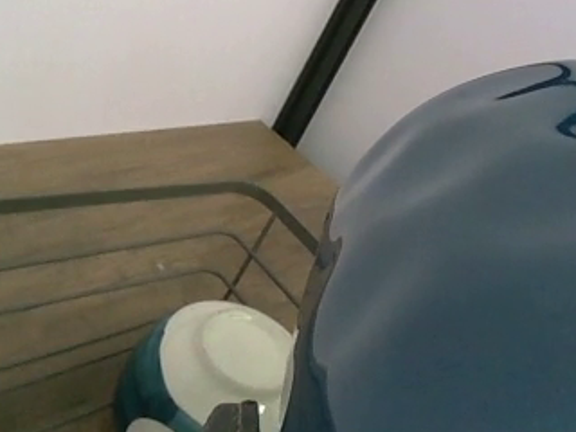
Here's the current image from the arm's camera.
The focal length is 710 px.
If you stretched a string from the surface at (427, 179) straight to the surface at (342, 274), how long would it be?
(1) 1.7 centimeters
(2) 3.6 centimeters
(1) 1.7 centimeters
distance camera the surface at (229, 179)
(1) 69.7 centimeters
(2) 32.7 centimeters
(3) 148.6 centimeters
(1) 69.7 centimeters
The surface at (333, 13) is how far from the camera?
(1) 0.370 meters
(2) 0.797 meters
(2) 0.797 meters
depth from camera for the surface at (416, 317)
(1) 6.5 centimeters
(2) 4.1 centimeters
(1) 6.5 centimeters
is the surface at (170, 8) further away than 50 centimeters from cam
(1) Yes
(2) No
(1) Yes
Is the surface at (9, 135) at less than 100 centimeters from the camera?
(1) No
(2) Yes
(2) Yes
